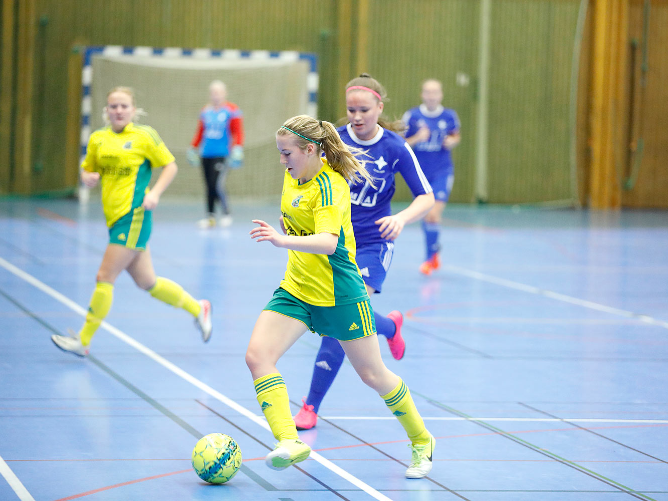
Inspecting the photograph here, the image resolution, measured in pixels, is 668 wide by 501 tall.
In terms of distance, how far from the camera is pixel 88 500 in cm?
685

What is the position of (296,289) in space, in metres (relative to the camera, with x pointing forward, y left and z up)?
(7.52, 0.15, -0.16)

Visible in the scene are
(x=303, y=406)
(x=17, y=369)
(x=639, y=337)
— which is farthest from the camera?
(x=639, y=337)

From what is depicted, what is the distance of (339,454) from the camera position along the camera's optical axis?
826 cm

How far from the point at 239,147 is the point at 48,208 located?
17.3ft

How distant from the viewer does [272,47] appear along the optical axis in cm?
3923

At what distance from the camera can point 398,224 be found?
8.41 meters

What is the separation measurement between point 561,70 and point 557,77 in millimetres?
179

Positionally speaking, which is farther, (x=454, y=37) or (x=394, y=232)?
(x=454, y=37)

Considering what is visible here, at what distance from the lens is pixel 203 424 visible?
900 centimetres

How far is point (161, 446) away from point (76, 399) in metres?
1.63

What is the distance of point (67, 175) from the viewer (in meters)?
38.5

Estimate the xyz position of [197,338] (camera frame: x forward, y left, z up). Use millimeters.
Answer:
(13242, 980, -632)

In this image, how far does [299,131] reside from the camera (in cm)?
725

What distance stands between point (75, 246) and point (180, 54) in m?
13.8

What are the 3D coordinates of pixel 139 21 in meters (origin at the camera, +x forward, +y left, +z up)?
(38.09, 4.03, 4.73)

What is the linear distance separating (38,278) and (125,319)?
3.38 m

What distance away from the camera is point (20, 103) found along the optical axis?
123 feet

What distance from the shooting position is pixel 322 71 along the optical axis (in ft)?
129

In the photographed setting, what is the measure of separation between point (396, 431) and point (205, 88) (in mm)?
28445

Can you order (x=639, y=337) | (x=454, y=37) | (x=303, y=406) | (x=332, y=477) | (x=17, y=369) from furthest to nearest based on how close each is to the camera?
(x=454, y=37) > (x=639, y=337) > (x=17, y=369) > (x=303, y=406) > (x=332, y=477)

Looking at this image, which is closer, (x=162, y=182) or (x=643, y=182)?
(x=162, y=182)
